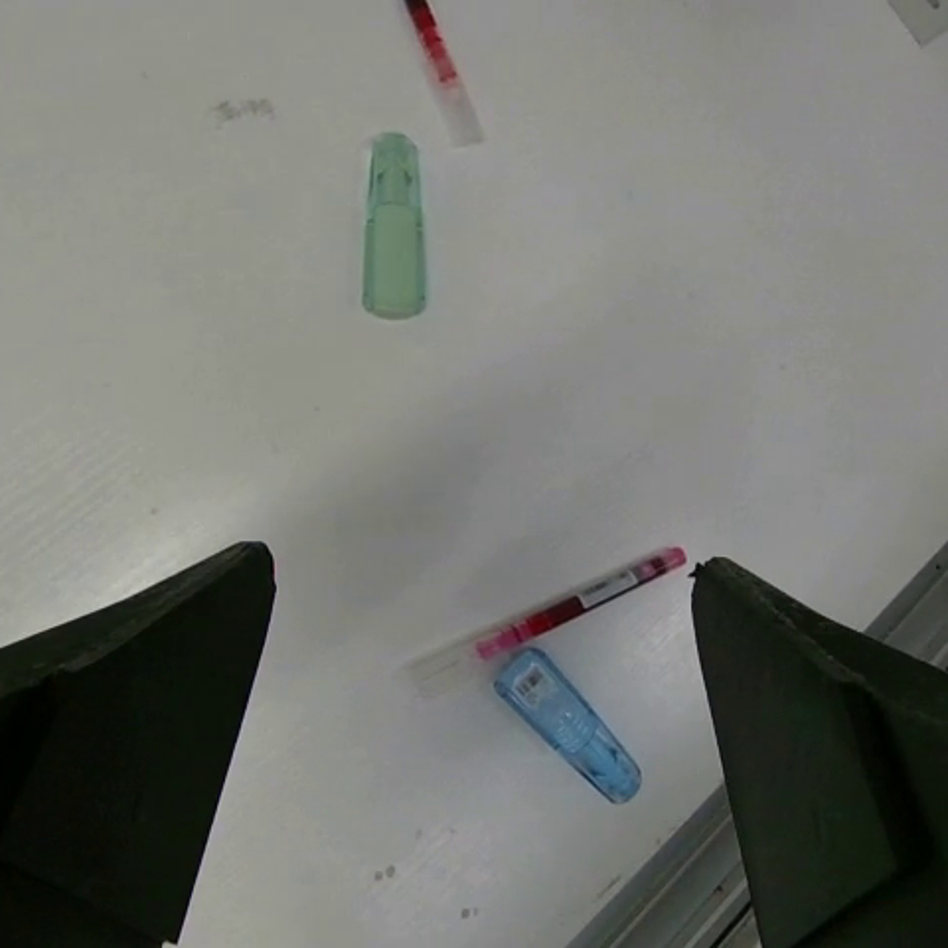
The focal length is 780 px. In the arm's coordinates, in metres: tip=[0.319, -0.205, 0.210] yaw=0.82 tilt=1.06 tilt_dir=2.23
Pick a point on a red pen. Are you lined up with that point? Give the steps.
Red pen: at (579, 599)
Going straight down, the gripper lands at: (367, 586)
Offset right in the picture ~ 0.095 m
Offset up in the picture ~ -0.004 m
Picture right, in the arm's axes = (cos(yaw), sin(yaw)) = (cos(0.82), sin(0.82)) = (0.682, 0.731)
Picture up, in the arm's axes = (-sin(yaw), cos(yaw)) = (-0.731, 0.682)
Move = offset right * picture right + offset up * picture up = 0.095 * (0.682, 0.731) + (-0.004) * (-0.731, 0.682) = (0.068, 0.067) m
Goal = tip + move = (0.319, -0.205) + (0.068, 0.067) = (0.387, -0.138) m
Distance to move = sqrt(0.068**2 + 0.067**2) = 0.095 m
Lined up (within 0.02 m)? 0.095 >= 0.02, so no
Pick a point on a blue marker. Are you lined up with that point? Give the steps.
Blue marker: at (569, 727)
Going straight down, the gripper lands at: (367, 586)
Offset right in the picture ~ 0.089 m
Offset up in the picture ~ -0.060 m
Picture right, in the arm's axes = (cos(yaw), sin(yaw)) = (cos(0.82), sin(0.82)) = (0.682, 0.731)
Picture up, in the arm's axes = (-sin(yaw), cos(yaw)) = (-0.731, 0.682)
Move = offset right * picture right + offset up * picture up = 0.089 * (0.682, 0.731) + (-0.060) * (-0.731, 0.682) = (0.105, 0.024) m
Goal = tip + move = (0.319, -0.205) + (0.105, 0.024) = (0.424, -0.181) m
Distance to move = sqrt(0.105**2 + 0.024**2) = 0.108 m
Lined up (within 0.02 m)? 0.108 >= 0.02, so no
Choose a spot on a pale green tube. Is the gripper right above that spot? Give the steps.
Pale green tube: at (394, 228)
Going straight down, the gripper lands at: (367, 586)
Offset right in the picture ~ 0.003 m
Offset up in the picture ~ 0.158 m
Picture right, in the arm's axes = (cos(yaw), sin(yaw)) = (cos(0.82), sin(0.82)) = (0.682, 0.731)
Picture up, in the arm's axes = (-sin(yaw), cos(yaw)) = (-0.731, 0.682)
Move = offset right * picture right + offset up * picture up = 0.003 * (0.682, 0.731) + 0.158 * (-0.731, 0.682) = (-0.113, 0.110) m
Goal = tip + move = (0.319, -0.205) + (-0.113, 0.110) = (0.206, -0.095) m
Distance to move = sqrt((-0.113)**2 + 0.110**2) = 0.158 m
Lined up (within 0.02 m)? 0.158 >= 0.02, so no
